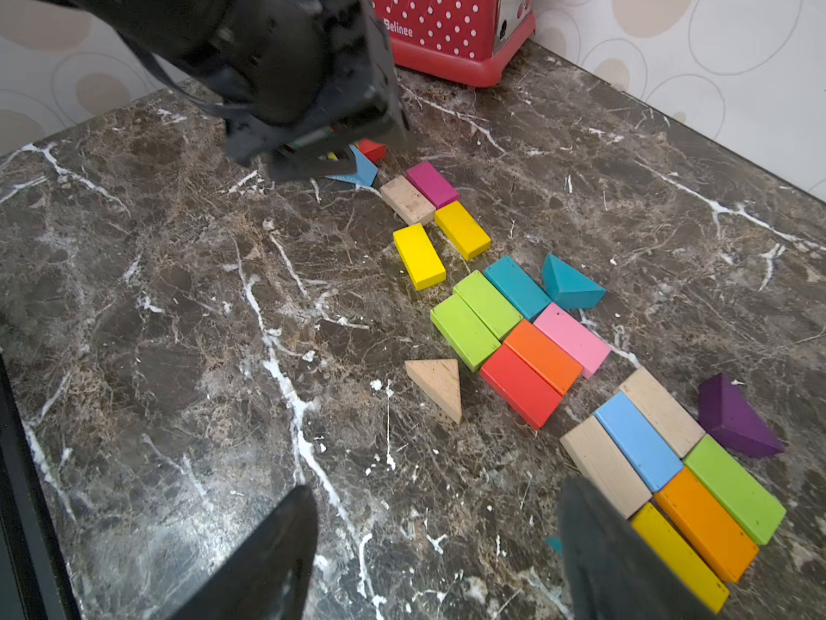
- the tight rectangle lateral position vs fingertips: Right 6cm
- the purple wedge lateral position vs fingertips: Right 21cm
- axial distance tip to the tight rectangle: 16cm
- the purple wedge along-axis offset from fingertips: 13cm
